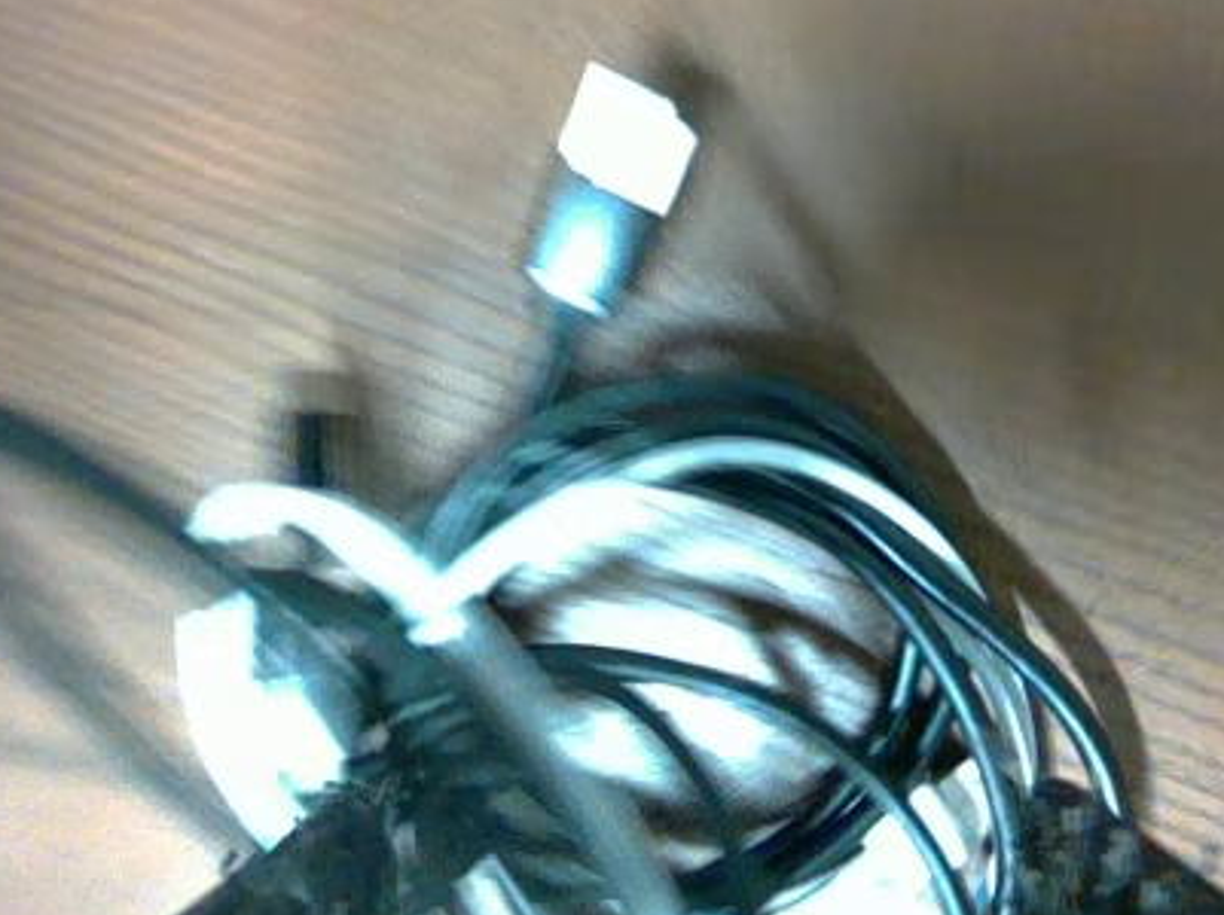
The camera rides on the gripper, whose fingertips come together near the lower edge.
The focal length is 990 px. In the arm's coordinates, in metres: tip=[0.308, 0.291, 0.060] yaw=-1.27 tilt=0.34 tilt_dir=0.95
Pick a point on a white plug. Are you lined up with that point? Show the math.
White plug: at (621, 163)
Where the gripper would land: (763, 696)
Offset right in the picture: about -0.021 m
Offset up in the picture: about 0.077 m
Picture right, in the arm's axes = (cos(yaw), sin(yaw)) = (cos(-1.27), sin(-1.27)) = (0.296, -0.955)
Picture up, in the arm's axes = (-sin(yaw), cos(yaw)) = (0.955, 0.296)
Move = offset right * picture right + offset up * picture up = -0.021 * (0.296, -0.955) + 0.077 * (0.955, 0.296) = (0.067, 0.043) m
Target = tip + move = (0.308, 0.291) + (0.067, 0.043) = (0.375, 0.334) m
Length of the move = sqrt(0.067^2 + 0.043^2) = 0.080 m
Lined up (within 0.02 m)? 0.080 >= 0.02, so no
